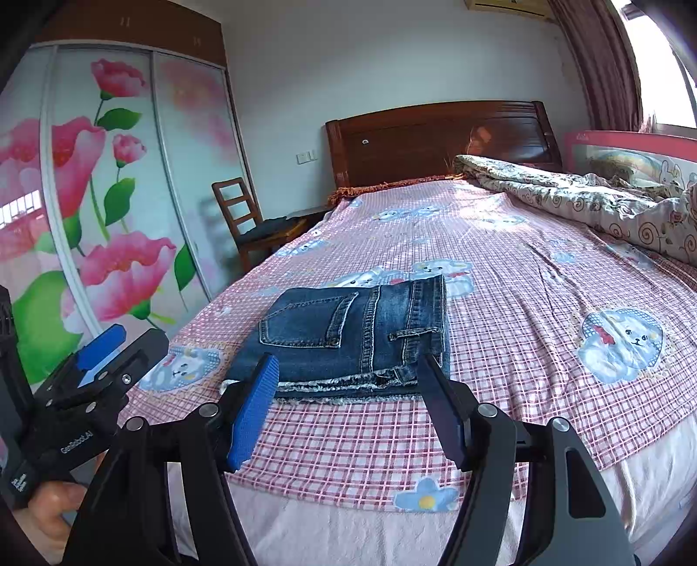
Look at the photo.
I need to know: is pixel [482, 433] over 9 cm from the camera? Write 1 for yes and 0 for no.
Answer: 0
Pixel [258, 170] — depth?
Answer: 201 cm
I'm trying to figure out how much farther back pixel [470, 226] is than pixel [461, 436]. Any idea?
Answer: 64 cm
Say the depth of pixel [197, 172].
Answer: 146 cm
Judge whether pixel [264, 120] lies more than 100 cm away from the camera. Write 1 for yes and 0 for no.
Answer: 1
